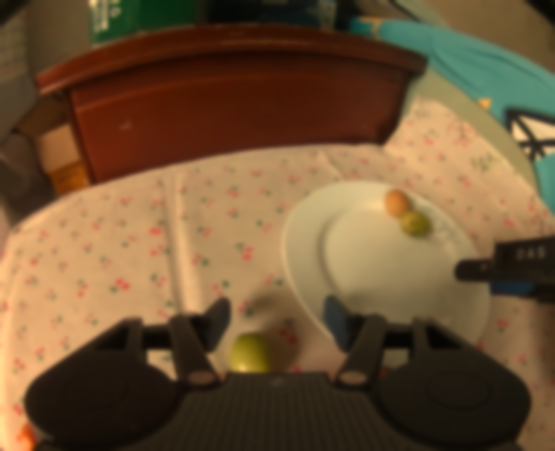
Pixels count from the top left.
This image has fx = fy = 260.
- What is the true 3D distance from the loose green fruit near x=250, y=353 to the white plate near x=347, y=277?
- around 9.9 cm
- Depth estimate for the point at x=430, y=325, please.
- around 8.2 cm
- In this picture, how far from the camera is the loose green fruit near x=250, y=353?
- around 13.7 cm
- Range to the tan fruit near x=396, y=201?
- around 24.3 cm
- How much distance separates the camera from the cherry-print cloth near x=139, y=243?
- around 21.3 cm
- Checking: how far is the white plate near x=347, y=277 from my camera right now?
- around 19.8 cm
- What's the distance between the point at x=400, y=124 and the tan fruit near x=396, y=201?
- around 19.7 cm
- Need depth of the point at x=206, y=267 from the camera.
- around 20.1 cm
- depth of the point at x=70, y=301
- around 16.4 cm
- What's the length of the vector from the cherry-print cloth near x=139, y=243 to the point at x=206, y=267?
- around 7.3 cm
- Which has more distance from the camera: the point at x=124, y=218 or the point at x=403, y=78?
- the point at x=403, y=78
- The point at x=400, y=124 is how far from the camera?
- around 35.2 cm
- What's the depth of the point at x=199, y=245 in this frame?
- around 21.6 cm
